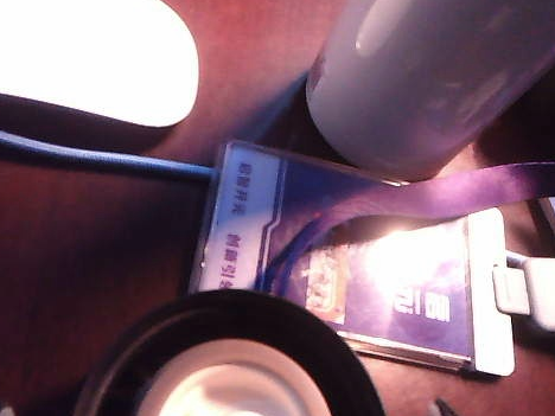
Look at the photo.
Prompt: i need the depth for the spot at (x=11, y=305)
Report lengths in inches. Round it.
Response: That's 5 inches.

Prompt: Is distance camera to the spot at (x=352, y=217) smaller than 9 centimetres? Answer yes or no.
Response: No.

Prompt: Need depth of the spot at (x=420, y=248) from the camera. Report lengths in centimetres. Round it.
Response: Depth: 18 centimetres.

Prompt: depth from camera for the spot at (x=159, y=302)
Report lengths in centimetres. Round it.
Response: I'd say 15 centimetres.

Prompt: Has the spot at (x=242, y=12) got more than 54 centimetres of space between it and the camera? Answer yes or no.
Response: No.

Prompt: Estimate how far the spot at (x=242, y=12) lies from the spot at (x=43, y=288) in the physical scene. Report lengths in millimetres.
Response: The distance is about 134 millimetres.

